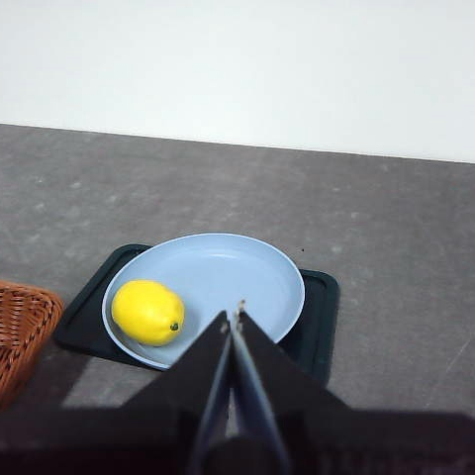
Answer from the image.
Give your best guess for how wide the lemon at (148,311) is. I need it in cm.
About 6.9cm, judging by the image.

